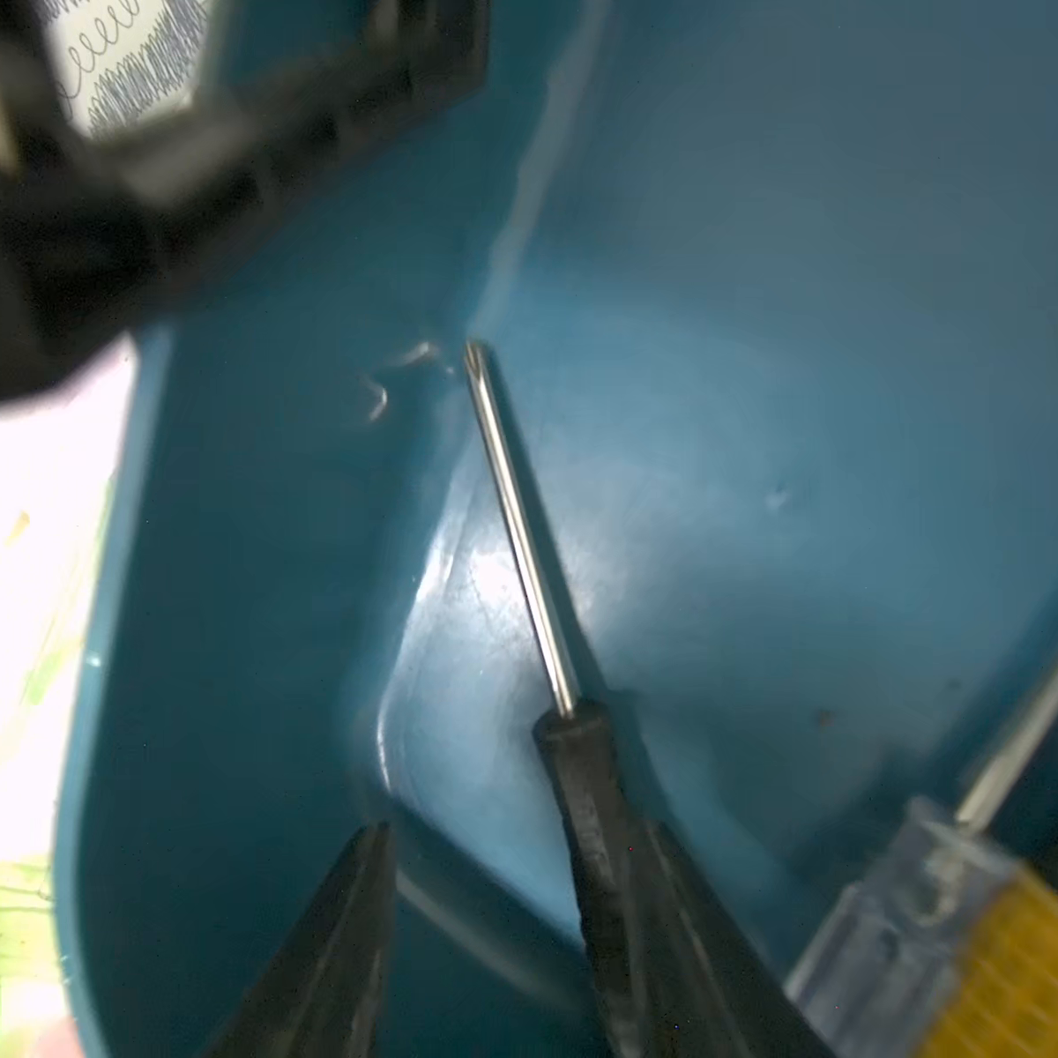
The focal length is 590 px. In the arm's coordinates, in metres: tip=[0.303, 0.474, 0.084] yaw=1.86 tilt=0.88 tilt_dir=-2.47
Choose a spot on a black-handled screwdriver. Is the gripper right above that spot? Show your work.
Black-handled screwdriver: at (583, 805)
Spot straight below the gripper: (559, 836)
Offset right in the image ~ 0.006 m
Offset up in the image ~ 0.006 m
Image right, in the arm's axes = (cos(yaw), sin(yaw)) = (cos(1.86), sin(1.86)) = (-0.285, 0.958)
Image up, in the arm's axes = (-sin(yaw), cos(yaw)) = (-0.958, -0.285)
Move = offset right * image right + offset up * image up = 0.006 * (-0.285, 0.958) + 0.006 * (-0.958, -0.285) = (-0.007, 0.004) m
Target = tip + move = (0.303, 0.474) + (-0.007, 0.004) = (0.296, 0.478) m
Length of the move = sqrt((-0.007)**2 + 0.004**2) = 0.008 m
Lined up (within 0.02 m)? 0.008 < 0.02, so yes
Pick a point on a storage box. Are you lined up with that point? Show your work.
Storage box: at (947, 230)
Spot straight below the gripper: (559, 836)
Offset right in the image ~ 0.077 m
Offset up in the image ~ 0.092 m
Image right, in the arm's axes = (cos(yaw), sin(yaw)) = (cos(1.86), sin(1.86)) = (-0.285, 0.958)
Image up, in the arm's axes = (-sin(yaw), cos(yaw)) = (-0.958, -0.285)
Move = offset right * image right + offset up * image up = 0.077 * (-0.285, 0.958) + 0.092 * (-0.958, -0.285) = (-0.110, 0.048) m
Target = tip + move = (0.303, 0.474) + (-0.110, 0.048) = (0.193, 0.522) m
Length of the move = sqrt((-0.110)**2 + 0.048**2) = 0.120 m
Lined up (within 0.02 m)? 0.120 >= 0.02, so no
